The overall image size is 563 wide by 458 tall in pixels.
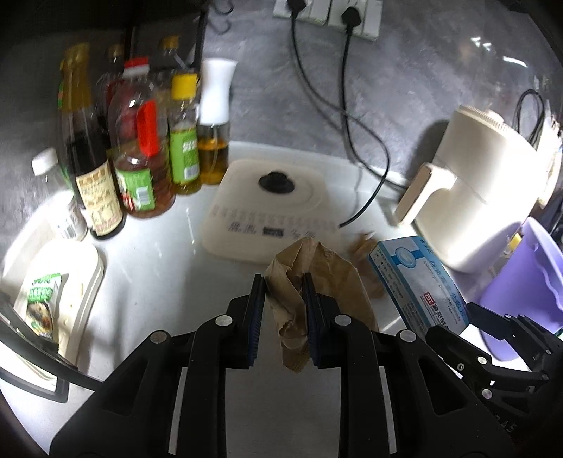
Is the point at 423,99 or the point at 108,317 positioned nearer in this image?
the point at 108,317

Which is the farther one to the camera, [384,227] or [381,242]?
[384,227]

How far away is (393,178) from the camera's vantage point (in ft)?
1.37

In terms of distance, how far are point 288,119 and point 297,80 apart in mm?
76

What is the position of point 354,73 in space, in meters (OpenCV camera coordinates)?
(0.128, -0.265, 0.292)

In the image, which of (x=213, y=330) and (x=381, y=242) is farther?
(x=381, y=242)

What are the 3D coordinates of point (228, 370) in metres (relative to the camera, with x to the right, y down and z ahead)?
(-0.045, 0.125, 0.153)

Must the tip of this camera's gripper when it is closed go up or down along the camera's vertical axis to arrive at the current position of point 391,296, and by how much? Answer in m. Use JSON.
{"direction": "down", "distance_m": 0.021}

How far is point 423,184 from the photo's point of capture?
0.28 m

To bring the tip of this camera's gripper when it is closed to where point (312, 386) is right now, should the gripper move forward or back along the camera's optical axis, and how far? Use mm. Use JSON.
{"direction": "forward", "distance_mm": 21}

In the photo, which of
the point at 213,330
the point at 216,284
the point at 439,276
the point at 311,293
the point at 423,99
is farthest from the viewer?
the point at 423,99

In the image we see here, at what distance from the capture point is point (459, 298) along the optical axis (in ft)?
0.42

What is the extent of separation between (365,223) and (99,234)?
40.7 centimetres

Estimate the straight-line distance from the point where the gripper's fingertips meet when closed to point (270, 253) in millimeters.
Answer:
100

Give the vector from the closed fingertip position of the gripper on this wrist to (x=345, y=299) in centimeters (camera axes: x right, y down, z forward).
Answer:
(4.5, 1.6, 0.9)

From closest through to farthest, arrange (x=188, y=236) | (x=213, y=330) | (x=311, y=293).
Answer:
(x=213, y=330) < (x=311, y=293) < (x=188, y=236)

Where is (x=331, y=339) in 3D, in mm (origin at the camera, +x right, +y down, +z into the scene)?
(19, 41, 70)

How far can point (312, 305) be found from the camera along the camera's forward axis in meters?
0.09

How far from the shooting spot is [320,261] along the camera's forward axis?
13.0cm

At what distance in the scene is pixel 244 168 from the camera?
35.8 cm

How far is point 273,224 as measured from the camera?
26.5cm

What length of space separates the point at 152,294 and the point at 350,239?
0.888 ft

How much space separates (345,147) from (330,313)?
0.38 m

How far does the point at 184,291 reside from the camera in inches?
8.03

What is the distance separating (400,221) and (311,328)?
12.49 inches

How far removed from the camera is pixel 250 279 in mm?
231

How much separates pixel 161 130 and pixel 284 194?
0.20 meters
